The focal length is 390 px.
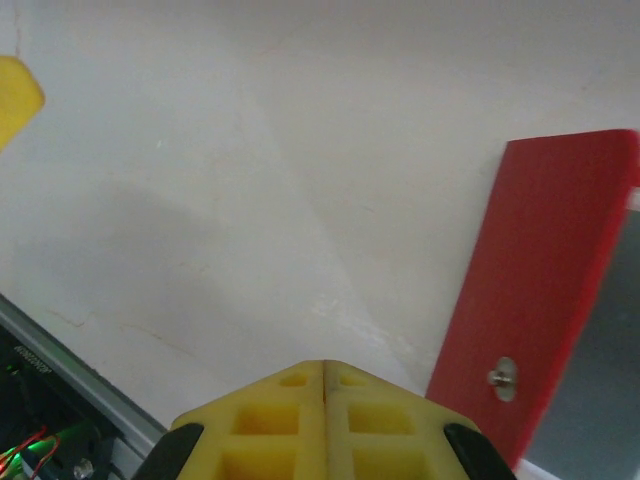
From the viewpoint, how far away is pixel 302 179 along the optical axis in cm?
17.5

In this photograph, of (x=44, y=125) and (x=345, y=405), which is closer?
(x=345, y=405)

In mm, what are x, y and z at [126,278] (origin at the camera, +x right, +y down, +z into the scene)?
(-119, 24, 243)

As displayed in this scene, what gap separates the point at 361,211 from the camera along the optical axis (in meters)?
0.162

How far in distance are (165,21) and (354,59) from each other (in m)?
0.115

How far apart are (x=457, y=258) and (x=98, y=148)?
22.2cm

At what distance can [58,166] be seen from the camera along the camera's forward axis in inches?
10.53

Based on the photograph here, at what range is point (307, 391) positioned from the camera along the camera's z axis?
76 millimetres

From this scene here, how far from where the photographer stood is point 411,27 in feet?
0.478

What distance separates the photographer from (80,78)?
0.809 ft

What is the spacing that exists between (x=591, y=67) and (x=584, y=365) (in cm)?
9.4

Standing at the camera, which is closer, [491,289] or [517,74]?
[491,289]

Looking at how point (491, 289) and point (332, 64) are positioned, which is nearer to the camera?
point (491, 289)

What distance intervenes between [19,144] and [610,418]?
1.241 feet

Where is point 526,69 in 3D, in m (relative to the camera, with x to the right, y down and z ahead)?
(0.069, -0.057, 0.129)

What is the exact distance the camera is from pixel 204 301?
0.694 ft

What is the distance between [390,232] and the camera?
0.157 meters
